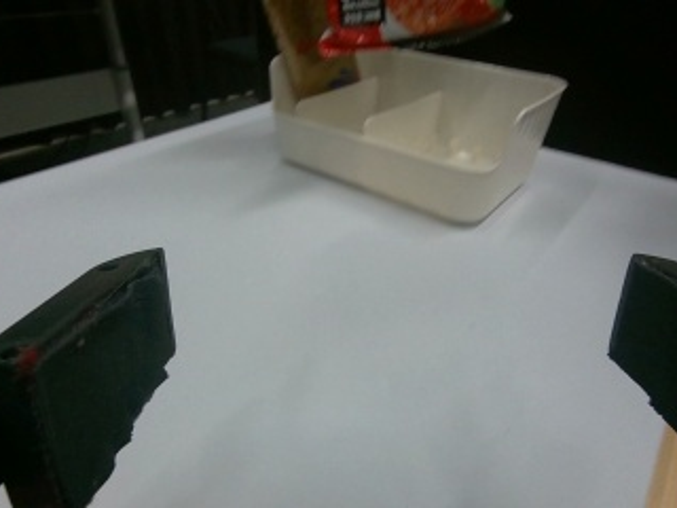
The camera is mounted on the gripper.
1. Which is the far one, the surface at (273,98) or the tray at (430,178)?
The surface at (273,98).
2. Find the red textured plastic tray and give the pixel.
No red textured plastic tray in this image.
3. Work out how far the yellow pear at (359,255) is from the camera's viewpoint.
No yellow pear in this image.
